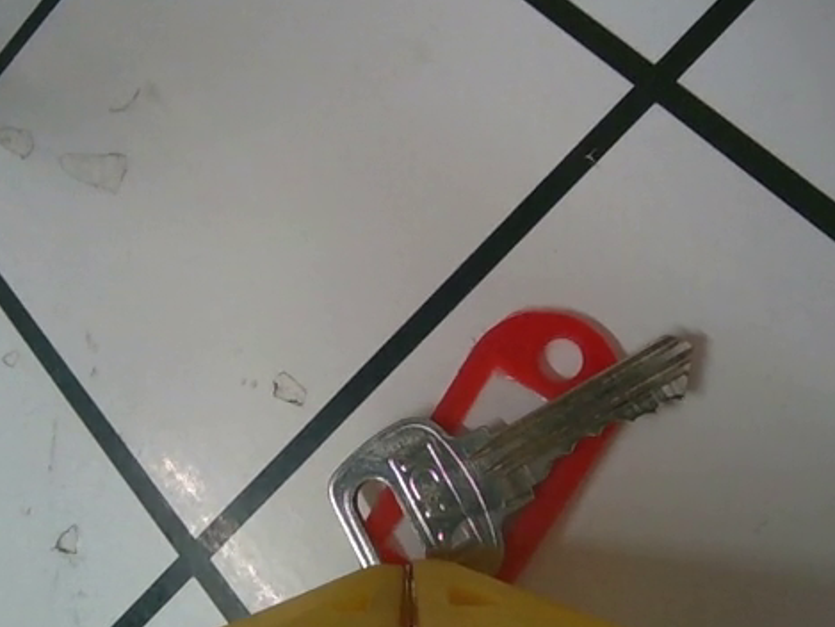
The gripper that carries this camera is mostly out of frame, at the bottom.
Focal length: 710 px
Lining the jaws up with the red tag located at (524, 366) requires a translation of 16 mm right and 25 mm up.
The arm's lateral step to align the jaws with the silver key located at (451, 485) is 6 mm right.
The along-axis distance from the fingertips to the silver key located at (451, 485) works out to 11 mm.
